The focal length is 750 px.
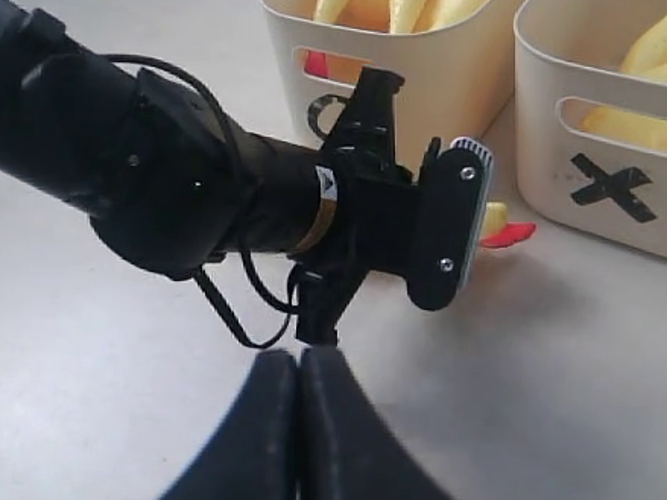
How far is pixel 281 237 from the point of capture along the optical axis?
34.3 centimetres

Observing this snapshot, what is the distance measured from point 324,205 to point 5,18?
0.526 feet

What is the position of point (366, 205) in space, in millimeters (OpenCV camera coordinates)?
(16, -21, 356)

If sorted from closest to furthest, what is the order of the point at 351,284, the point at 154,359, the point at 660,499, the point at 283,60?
the point at 351,284
the point at 660,499
the point at 154,359
the point at 283,60

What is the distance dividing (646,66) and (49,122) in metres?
0.451

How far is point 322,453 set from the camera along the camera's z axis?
3.41 inches

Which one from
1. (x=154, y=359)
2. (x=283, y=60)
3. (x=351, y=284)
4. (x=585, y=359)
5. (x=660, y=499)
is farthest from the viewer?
(x=283, y=60)

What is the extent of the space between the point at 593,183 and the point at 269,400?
448mm

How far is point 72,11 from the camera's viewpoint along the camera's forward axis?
0.905 m

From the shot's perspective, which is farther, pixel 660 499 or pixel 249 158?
pixel 660 499

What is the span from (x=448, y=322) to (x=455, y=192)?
0.587 ft

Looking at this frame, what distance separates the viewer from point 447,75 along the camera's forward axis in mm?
530

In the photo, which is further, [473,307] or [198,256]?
[473,307]

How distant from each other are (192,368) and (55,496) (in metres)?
0.110

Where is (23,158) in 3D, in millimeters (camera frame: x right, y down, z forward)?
(-111, -33, 264)

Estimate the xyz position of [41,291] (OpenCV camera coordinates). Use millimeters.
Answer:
(-223, 31, 569)

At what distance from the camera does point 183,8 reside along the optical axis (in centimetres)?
87.6

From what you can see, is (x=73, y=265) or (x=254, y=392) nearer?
(x=254, y=392)

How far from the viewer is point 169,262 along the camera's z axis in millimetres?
305

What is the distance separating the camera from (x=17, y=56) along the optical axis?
0.823 feet

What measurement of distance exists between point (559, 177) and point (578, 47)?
147 mm

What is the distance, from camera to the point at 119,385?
1.634ft

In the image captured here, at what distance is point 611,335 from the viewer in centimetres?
48.4
